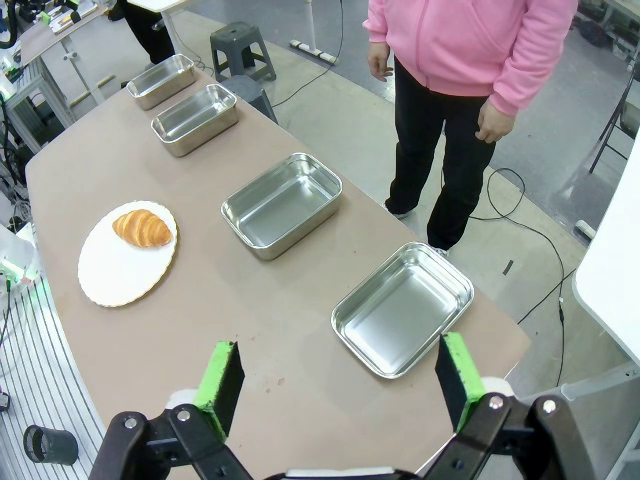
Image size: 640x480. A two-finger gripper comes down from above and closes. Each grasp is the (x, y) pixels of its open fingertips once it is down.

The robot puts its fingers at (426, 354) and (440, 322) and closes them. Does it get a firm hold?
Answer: No

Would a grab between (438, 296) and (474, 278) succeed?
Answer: Yes

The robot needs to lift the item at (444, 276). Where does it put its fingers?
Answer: [[420, 325], [446, 351]]

